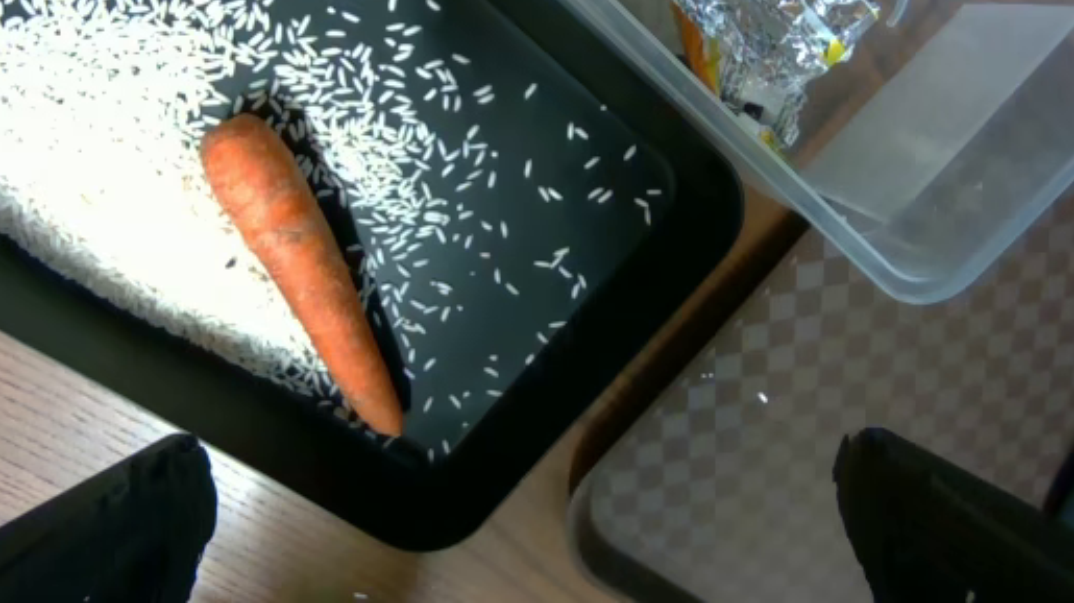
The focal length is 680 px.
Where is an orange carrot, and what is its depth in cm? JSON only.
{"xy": [253, 174], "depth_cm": 21.8}
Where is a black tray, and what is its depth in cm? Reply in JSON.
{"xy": [420, 501], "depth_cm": 28.3}
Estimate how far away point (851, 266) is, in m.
0.294
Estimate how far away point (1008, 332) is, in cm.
31.9
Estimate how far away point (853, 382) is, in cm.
31.3
